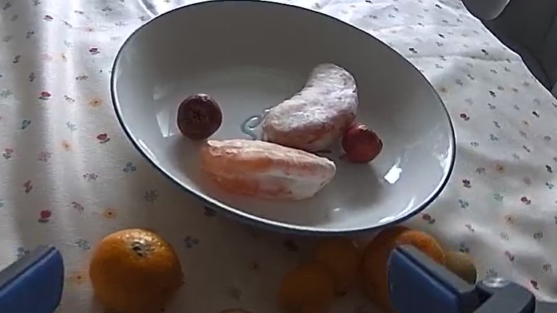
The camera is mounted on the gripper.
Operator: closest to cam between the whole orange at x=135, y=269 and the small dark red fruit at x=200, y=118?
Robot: The whole orange is closer.
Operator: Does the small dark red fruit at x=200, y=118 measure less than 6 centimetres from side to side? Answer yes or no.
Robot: Yes
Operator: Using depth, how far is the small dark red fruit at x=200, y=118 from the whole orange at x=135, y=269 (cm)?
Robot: Around 11.2 centimetres, point to point.
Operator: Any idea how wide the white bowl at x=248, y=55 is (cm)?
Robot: It's about 20.3 centimetres across.
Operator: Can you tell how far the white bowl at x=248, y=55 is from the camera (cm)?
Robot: It's 37.8 centimetres away.
